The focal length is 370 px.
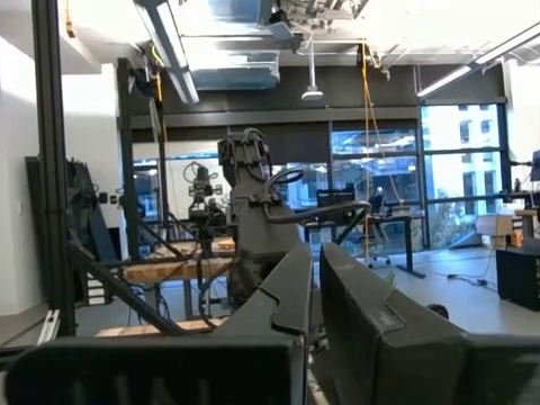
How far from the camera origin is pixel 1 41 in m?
3.163

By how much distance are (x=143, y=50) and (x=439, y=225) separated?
4.178 metres

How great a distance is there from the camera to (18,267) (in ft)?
10.699

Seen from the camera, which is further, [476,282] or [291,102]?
[291,102]

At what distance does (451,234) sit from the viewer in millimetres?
4835

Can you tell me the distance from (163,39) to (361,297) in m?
3.477

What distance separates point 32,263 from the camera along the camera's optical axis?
345.2 centimetres

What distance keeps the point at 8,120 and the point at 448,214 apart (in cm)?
498.5

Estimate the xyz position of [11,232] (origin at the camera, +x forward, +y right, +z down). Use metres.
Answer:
(3.204, -2.196, 0.254)

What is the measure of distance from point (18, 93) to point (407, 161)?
4348 mm

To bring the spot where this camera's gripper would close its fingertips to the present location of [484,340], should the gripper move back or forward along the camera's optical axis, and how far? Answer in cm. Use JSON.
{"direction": "back", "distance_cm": 7.3}

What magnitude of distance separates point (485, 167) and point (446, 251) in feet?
4.254

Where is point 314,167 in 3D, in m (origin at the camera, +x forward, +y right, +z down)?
(4.761, 0.582, -0.461)

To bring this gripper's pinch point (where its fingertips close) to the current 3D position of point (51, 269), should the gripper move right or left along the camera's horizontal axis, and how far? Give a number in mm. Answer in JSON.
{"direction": "left", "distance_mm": 434}

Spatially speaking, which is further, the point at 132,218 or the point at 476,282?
the point at 476,282

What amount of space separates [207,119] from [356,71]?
2048mm

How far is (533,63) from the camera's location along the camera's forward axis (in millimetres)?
4426

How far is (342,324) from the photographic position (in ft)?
0.257

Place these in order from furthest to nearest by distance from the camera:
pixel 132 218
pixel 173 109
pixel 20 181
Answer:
pixel 173 109, pixel 20 181, pixel 132 218

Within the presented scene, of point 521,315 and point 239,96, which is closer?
point 521,315

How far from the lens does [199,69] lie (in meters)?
4.225

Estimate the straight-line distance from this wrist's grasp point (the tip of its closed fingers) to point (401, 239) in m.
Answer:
4.706

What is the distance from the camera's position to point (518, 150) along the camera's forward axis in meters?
4.568

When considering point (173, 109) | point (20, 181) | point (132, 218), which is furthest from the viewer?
point (173, 109)

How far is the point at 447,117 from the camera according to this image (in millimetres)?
4814

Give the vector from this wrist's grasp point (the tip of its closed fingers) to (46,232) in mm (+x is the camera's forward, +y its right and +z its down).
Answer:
(608, -441, 39)

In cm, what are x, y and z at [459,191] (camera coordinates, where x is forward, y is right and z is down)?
(483.8, 256.9, -14.5)
